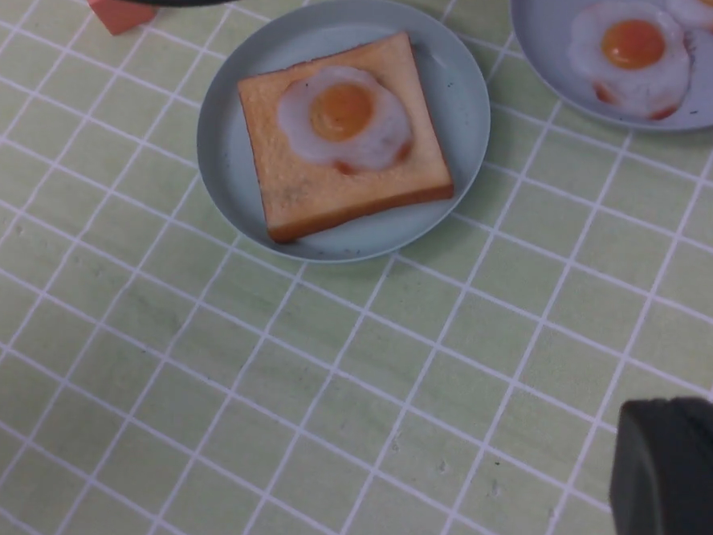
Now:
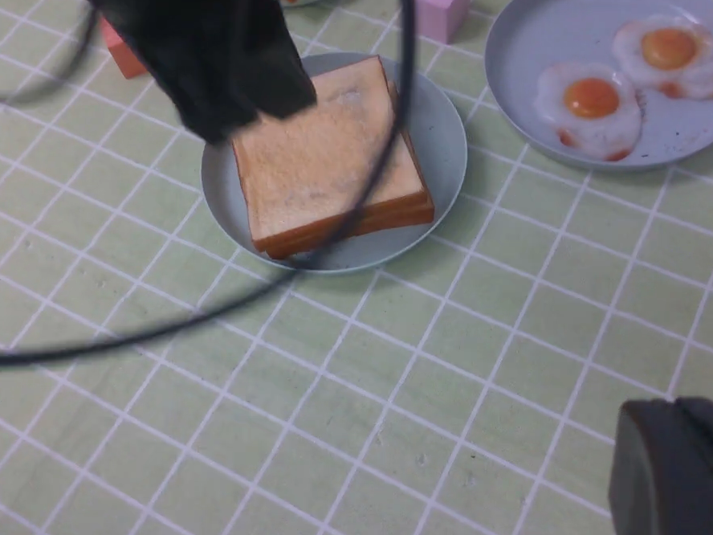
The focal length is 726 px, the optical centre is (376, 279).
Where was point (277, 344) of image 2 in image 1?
[286, 339]
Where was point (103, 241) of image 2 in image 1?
[98, 225]
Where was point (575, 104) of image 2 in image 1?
[615, 51]
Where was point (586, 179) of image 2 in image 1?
[626, 142]
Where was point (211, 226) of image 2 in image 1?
[209, 206]
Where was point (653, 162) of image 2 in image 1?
[705, 123]
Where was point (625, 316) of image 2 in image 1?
[667, 304]
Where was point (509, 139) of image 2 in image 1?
[538, 95]
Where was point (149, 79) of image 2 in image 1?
[140, 33]
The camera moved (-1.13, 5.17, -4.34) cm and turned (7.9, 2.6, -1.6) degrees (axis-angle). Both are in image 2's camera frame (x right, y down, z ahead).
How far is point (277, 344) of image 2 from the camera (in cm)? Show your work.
Same point in image 1: (286, 339)
Lens distortion: small
With the camera's turn undone = (286, 339) rotated by (-7.9, -2.6, 1.6) degrees = (247, 439)
Parallax in y = 439 - 344 = 95 px
Pixels from centre = 439 - 279 = 160 px
Depth = (focal length × move down - pixels from centre × move ahead) / parallax = (726 × 5.17 - 160 × (-4.34)) / 95 = (3753.42 - (-694.4)) / 95 = 4447.82 / 95 = 46.8 cm
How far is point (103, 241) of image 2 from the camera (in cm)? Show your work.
Same point in image 1: (98, 225)
Lens distortion: small
With the camera's turn undone = (98, 225) rotated by (-7.9, -2.6, 1.6) degrees = (60, 317)
Parallax in y = 317 - 241 = 76 px
Pixels from centre = 317 - 279 = 38 px
Depth = (focal length × move down - pixels from centre × move ahead) / parallax = (726 × 5.17 - 38 × (-4.34)) / 76 = (3753.42 - (-164.92)) / 76 = 3918.34 / 76 = 51.6 cm
